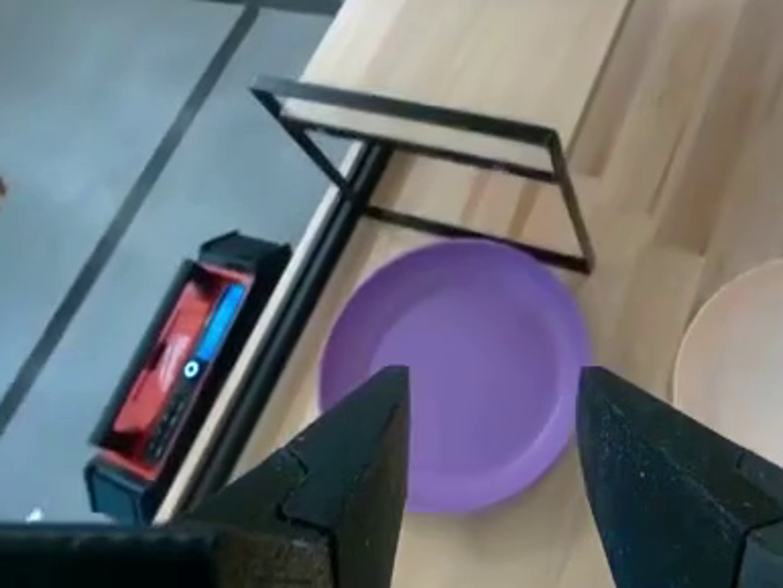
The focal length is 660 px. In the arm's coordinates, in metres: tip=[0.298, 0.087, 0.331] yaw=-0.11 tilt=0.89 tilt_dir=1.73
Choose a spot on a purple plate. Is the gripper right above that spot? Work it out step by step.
Purple plate: pixel (462, 314)
Where the gripper would land: (637, 571)
Error right in the image ≈ -0.102 m
Error up in the image ≈ 0.181 m
Image right, in the arm's axes = (cos(yaw), sin(yaw)) = (cos(-0.11), sin(-0.11)) = (0.994, -0.110)
Image up, in the arm's axes = (-sin(yaw), cos(yaw)) = (0.110, 0.994)
Move = error right * image right + error up * image up = -0.102 * (0.994, -0.110) + 0.181 * (0.110, 0.994) = (-0.081, 0.191) m
Goal = tip + move = (0.298, 0.087) + (-0.081, 0.191) = (0.217, 0.278) m
Distance to move = sqrt((-0.081)^2 + 0.191^2) = 0.207 m
Lined up (within 0.02 m)? 0.207 >= 0.02, so no
